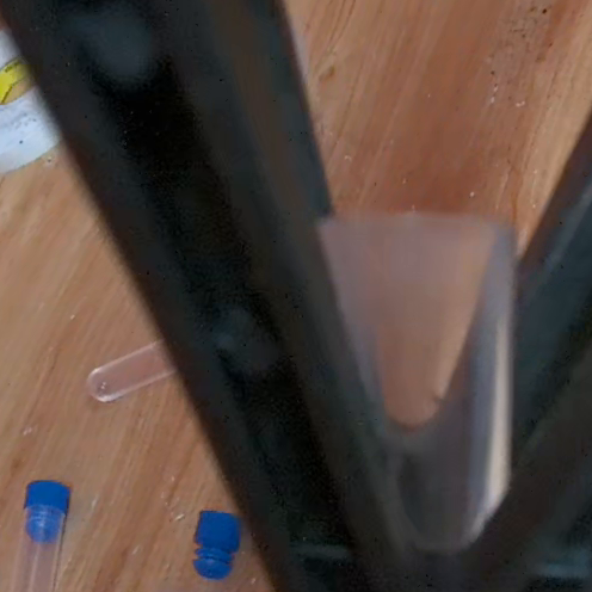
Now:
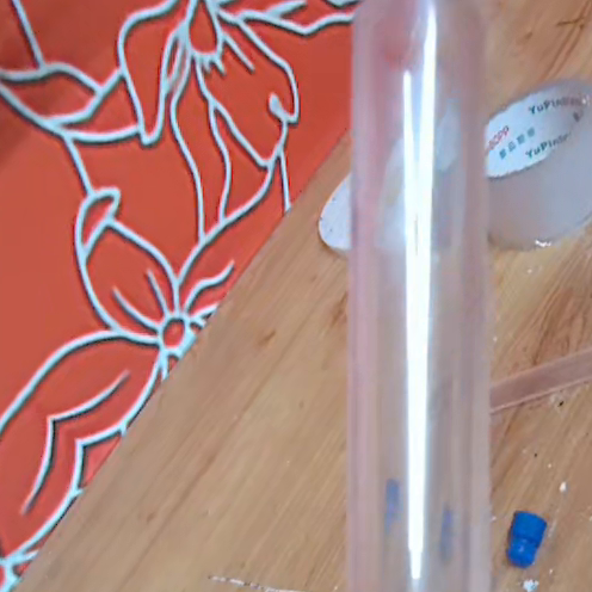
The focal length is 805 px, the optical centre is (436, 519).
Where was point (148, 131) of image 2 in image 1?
out of view
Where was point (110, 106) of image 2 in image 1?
out of view
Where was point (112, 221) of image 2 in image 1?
out of view
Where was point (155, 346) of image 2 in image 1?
out of view
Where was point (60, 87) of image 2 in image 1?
out of view
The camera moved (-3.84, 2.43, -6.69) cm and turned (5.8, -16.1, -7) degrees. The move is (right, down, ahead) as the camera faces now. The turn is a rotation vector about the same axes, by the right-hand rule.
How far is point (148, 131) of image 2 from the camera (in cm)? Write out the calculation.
Match in image 1: out of view, so can't triangulate
Depth by eye ~ 63.1 cm
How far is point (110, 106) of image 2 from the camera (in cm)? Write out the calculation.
Match in image 1: out of view, so can't triangulate
Depth by eye ~ 60.7 cm
